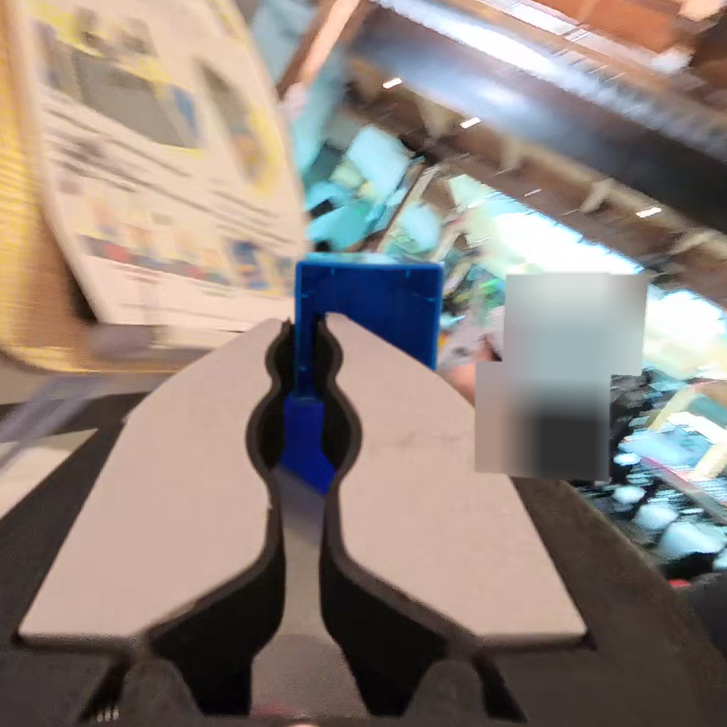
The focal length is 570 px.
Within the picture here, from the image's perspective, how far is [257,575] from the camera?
68 millimetres

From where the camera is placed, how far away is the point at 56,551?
68mm

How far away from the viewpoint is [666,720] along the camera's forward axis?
0.06m

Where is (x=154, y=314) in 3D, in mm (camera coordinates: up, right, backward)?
(21, -90, -233)

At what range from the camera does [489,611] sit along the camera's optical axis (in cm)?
6.7

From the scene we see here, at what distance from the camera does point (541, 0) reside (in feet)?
13.58

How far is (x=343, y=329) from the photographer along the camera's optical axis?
11.8 centimetres

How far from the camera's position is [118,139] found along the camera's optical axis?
0.861 feet

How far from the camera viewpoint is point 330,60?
4919mm

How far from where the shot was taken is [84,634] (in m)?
0.06

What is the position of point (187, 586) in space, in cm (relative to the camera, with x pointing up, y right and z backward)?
(-2.7, -2.1, -6.6)

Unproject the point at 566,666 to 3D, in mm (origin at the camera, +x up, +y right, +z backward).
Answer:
(-32, 21, -63)
